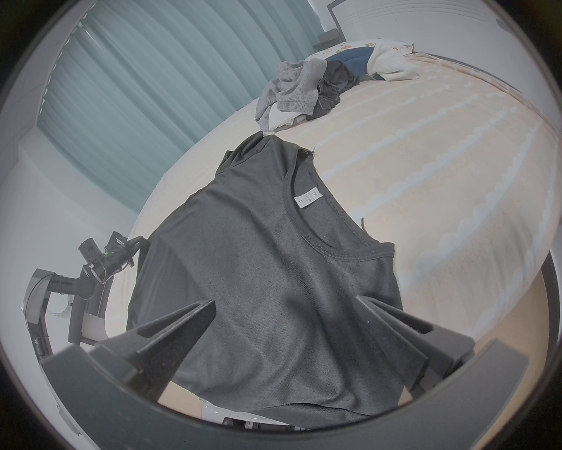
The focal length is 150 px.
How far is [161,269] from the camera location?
28.6 cm

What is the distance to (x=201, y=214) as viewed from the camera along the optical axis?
29.8cm

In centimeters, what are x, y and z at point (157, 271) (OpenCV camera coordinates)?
(-29.3, 11.0, 29.2)

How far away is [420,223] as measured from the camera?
108 mm

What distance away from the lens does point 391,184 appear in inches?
5.58

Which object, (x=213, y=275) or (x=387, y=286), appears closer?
(x=387, y=286)

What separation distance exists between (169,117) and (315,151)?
171.8cm

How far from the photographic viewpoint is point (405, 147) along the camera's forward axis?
0.498 ft

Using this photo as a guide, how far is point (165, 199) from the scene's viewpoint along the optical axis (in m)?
0.60

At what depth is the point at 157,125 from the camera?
1.10 m

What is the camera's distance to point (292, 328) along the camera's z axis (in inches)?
4.60

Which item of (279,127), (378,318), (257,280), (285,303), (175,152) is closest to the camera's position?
(378,318)

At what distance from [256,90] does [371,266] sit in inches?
64.10

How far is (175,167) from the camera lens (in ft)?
3.36

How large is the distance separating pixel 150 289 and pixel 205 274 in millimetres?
232

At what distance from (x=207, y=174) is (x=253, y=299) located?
42.3 cm

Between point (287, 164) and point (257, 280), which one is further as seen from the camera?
point (287, 164)

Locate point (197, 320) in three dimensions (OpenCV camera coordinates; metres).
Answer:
(-0.046, 0.052, 0.069)

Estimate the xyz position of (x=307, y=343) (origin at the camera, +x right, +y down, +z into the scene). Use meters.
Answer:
(0.023, 0.096, 0.105)

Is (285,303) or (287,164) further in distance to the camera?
(287,164)

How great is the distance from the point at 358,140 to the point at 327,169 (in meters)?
0.08

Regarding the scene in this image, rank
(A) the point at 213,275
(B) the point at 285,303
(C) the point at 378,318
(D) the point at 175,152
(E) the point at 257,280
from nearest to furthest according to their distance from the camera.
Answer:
1. (C) the point at 378,318
2. (B) the point at 285,303
3. (E) the point at 257,280
4. (A) the point at 213,275
5. (D) the point at 175,152

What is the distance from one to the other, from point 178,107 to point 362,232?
1.79m
